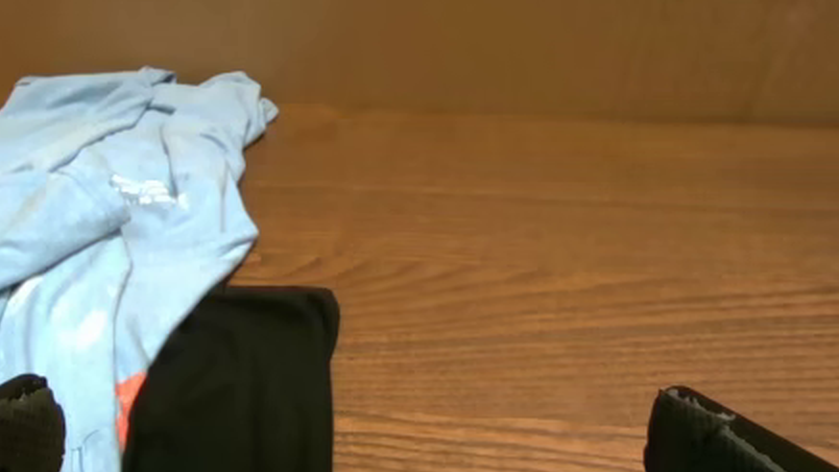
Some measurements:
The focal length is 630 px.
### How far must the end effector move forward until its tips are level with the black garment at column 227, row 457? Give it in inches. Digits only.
4.4

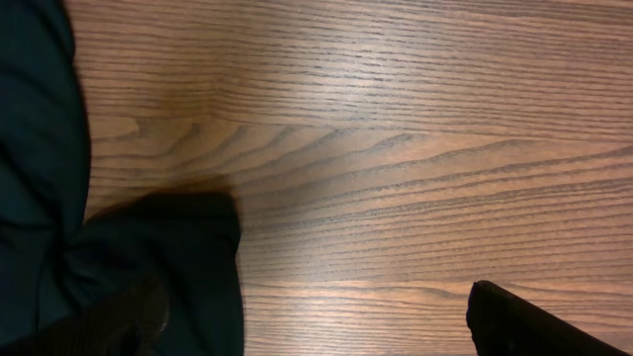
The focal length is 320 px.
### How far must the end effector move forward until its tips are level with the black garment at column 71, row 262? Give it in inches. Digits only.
3.7

